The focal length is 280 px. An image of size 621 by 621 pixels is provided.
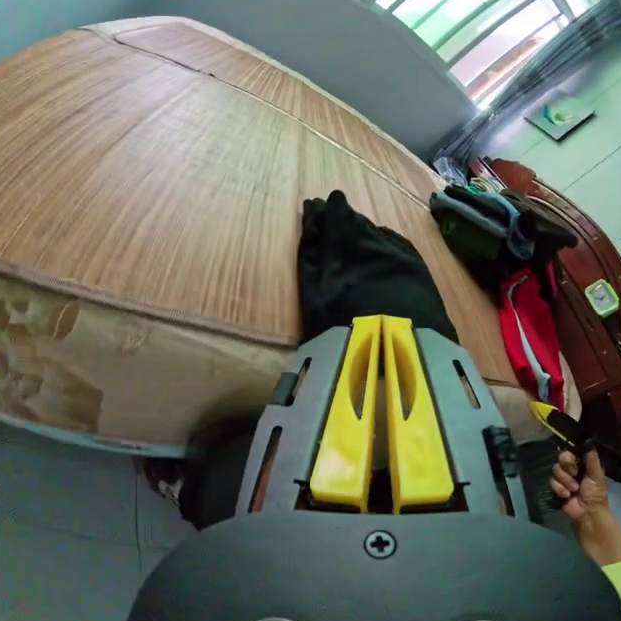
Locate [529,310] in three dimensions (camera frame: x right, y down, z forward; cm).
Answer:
(94.5, -1.0, 98.3)

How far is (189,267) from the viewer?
0.35 m

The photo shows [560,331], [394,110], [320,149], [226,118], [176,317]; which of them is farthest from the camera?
[394,110]

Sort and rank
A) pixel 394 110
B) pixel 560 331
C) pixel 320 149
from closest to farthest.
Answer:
pixel 320 149, pixel 560 331, pixel 394 110

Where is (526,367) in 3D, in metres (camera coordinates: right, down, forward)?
(0.650, 0.173, 0.678)

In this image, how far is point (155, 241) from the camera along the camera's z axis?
0.34 m

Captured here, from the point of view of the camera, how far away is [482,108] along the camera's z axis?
6.419ft

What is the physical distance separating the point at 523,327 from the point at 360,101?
2.17 meters

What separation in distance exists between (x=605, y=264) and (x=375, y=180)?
4.697ft

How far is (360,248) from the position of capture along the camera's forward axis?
0.48 metres

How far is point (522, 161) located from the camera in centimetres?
174.5

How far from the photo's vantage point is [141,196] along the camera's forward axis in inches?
14.03

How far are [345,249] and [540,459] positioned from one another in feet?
3.92

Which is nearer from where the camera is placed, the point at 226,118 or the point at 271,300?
the point at 271,300

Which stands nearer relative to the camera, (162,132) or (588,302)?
(162,132)

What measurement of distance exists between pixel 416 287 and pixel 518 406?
49.6cm

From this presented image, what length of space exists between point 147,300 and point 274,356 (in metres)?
0.16

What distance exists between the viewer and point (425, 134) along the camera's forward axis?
7.247ft

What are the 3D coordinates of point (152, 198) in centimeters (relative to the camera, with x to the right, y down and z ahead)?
(-23.2, -15.7, 36.5)

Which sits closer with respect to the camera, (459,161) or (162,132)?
(162,132)

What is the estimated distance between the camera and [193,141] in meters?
0.48

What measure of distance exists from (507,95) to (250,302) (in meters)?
3.00

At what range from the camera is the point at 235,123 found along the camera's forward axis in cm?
60.8
